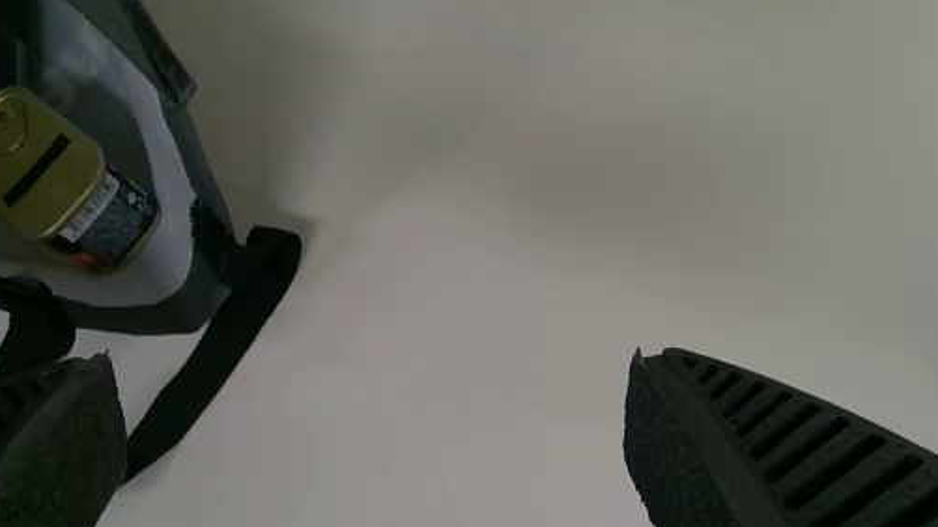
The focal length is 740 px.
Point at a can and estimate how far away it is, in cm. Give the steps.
Pixel: (45, 178)
Edge pixels: (16, 229), (91, 141)
Size in pixels = sqrt((91 - 16)**2 + (229 - 141)**2) = 116 px
Real size ~ 5.4 cm
Distance = focal length * real size / size in pixels = 740 * 5.4 / 116 = 34.4 cm
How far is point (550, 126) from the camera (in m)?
0.338
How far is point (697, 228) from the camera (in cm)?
30.9
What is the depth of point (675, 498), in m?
0.096
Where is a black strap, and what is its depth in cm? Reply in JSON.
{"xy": [258, 270], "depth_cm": 34.9}
